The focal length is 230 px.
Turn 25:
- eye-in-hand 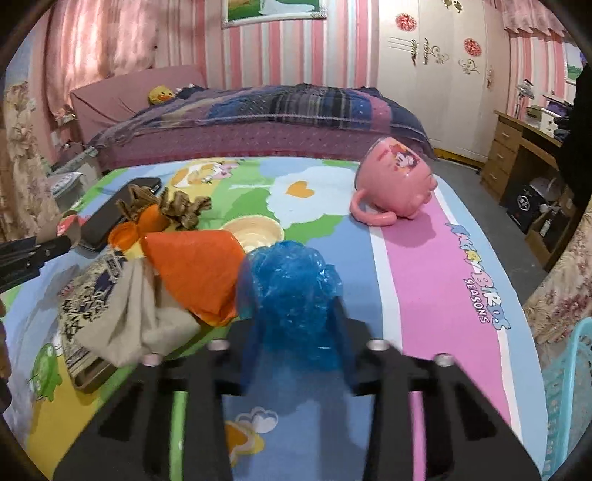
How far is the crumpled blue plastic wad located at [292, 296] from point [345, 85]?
Roughly 291.6 centimeters.
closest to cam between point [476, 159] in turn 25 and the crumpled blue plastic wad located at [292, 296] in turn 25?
The crumpled blue plastic wad located at [292, 296] in turn 25.
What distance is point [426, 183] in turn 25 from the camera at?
Roughly 19.8 centimeters.
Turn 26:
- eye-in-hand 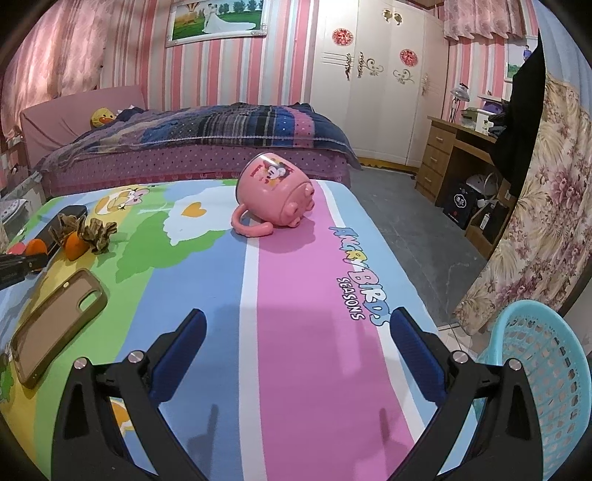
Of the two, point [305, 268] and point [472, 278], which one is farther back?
Point [472, 278].
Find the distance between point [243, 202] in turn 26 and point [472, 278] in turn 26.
Roughly 125.8 centimeters.
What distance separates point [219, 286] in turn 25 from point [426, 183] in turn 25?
Roughly 21.0 centimeters.
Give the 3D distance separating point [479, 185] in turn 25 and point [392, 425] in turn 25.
Roughly 224.6 centimeters.
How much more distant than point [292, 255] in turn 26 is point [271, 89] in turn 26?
Roughly 209.6 centimeters.
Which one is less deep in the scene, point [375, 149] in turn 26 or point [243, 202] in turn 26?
Point [243, 202] in turn 26.
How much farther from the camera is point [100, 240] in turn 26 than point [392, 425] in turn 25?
15.0 centimeters.
